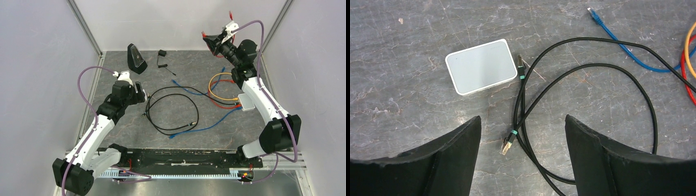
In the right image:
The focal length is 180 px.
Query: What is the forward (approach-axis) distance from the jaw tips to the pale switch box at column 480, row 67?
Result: 14.1 cm
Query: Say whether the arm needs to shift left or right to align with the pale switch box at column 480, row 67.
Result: left
